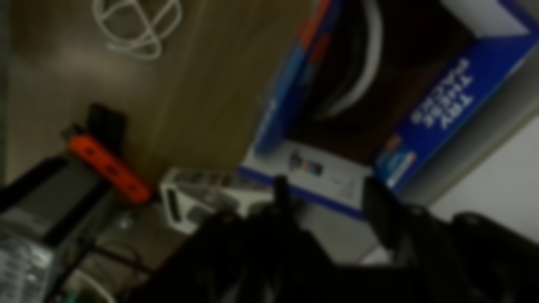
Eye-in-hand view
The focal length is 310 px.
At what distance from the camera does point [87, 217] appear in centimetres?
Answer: 59.5 cm
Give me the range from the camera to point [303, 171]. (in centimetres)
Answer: 36.1 cm
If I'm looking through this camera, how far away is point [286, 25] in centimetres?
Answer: 47.6 cm
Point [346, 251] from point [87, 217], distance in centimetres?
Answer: 48.7 cm
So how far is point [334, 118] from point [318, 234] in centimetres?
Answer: 20.5 cm
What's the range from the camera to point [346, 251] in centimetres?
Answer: 43.3 cm
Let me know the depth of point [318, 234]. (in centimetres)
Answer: 54.2 cm
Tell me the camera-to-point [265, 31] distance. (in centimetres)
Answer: 48.5 cm
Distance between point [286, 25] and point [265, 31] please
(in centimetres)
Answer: 3.6 cm
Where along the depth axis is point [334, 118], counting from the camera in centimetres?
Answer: 54.3 cm
